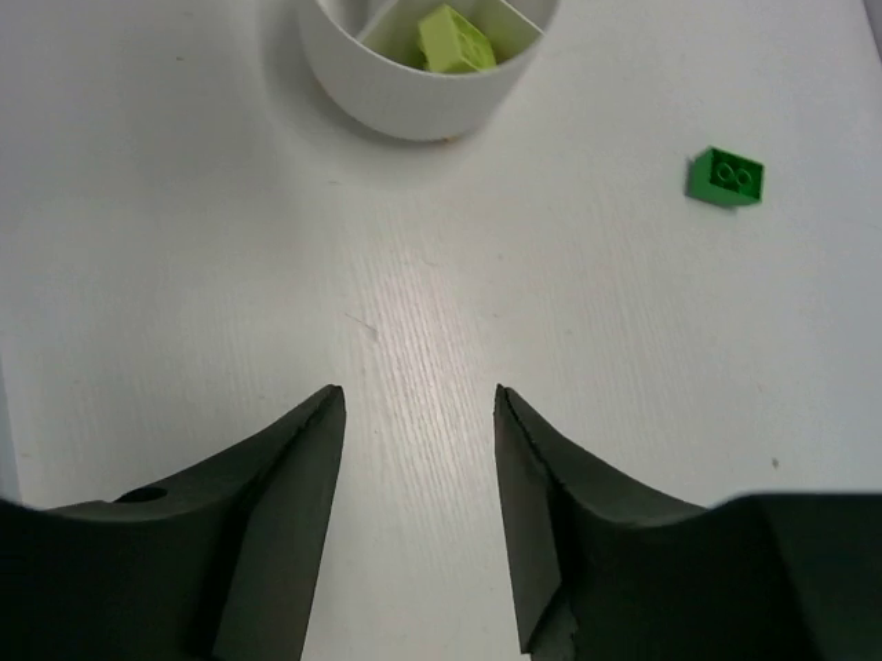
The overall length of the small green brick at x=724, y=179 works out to 6 cm.
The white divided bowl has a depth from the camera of 30 cm.
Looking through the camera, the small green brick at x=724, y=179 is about 39 cm away.
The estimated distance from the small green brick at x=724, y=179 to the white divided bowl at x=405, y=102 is 25 cm.
